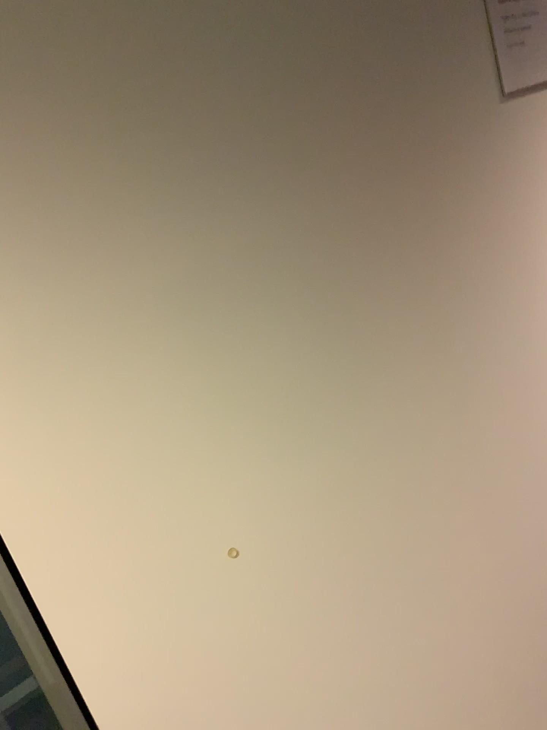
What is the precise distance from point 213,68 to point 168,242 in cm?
22

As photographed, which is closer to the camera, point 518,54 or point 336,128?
point 336,128

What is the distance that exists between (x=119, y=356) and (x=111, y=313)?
0.05 metres

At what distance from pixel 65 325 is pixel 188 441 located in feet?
0.67

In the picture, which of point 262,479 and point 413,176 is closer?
point 262,479

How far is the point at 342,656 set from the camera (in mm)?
902

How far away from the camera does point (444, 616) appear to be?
1.04 meters

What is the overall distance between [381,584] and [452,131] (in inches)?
29.0

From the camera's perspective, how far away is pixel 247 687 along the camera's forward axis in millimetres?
810

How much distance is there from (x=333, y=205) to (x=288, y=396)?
0.28 m

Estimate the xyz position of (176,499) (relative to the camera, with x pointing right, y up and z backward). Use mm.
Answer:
(-115, -172, -733)

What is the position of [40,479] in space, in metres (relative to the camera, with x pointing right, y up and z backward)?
(-0.24, -0.13, -0.64)

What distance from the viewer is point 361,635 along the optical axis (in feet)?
3.03

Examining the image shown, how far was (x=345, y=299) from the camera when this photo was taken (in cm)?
87

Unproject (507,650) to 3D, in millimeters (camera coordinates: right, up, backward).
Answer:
(449, -559, -1157)

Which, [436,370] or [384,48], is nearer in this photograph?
[384,48]

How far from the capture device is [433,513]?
3.30ft

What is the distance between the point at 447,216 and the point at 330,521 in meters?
0.52

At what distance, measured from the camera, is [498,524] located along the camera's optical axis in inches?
44.1

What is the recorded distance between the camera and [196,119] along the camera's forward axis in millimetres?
723

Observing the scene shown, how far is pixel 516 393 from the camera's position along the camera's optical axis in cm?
113

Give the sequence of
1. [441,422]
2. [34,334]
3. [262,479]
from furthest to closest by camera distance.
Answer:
[441,422], [262,479], [34,334]

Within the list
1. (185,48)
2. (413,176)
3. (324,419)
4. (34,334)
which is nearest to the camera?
(34,334)
